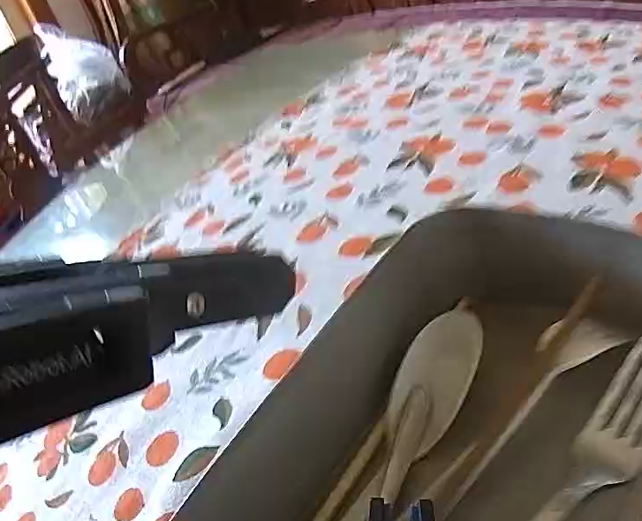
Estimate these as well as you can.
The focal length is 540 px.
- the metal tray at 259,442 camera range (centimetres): 17.6
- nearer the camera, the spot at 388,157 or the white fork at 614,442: white fork at 614,442
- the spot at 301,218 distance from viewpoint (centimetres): 38.7
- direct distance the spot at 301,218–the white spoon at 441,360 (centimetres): 20.2
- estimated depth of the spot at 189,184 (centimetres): 54.0
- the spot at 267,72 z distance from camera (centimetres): 81.5
